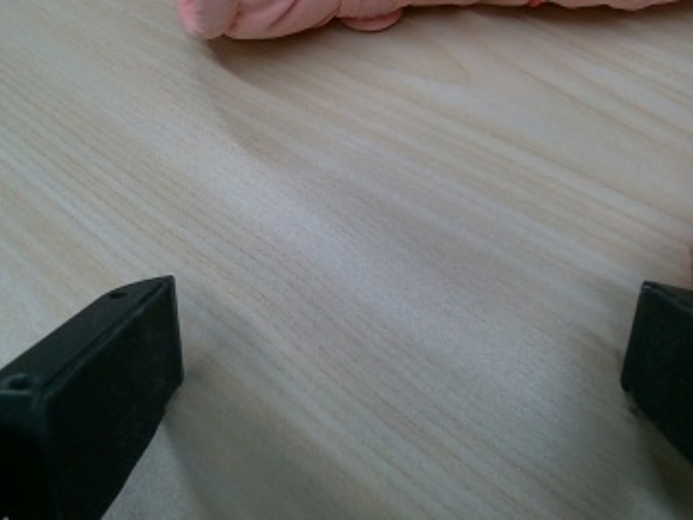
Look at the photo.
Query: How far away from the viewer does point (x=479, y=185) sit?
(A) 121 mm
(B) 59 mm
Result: A
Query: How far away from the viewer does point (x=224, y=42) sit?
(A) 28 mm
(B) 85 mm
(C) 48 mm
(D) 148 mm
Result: D
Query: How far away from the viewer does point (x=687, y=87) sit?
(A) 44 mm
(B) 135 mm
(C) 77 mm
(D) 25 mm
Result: B
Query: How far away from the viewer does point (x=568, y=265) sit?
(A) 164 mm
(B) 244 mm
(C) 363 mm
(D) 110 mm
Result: D
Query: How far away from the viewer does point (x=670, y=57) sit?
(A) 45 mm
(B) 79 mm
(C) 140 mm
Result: C
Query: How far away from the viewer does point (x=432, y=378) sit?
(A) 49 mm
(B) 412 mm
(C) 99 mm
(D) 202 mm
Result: C
